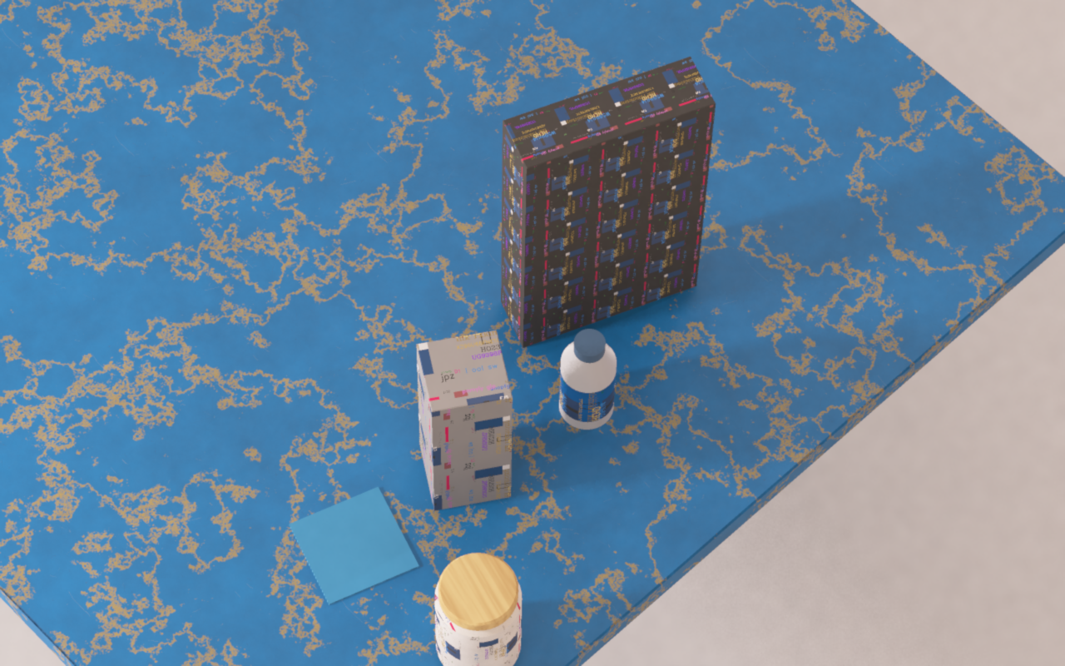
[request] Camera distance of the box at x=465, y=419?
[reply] 3.13 m
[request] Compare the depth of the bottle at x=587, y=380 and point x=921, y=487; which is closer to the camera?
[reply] the bottle at x=587, y=380
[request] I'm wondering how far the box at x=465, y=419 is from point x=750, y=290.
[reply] 0.41 m
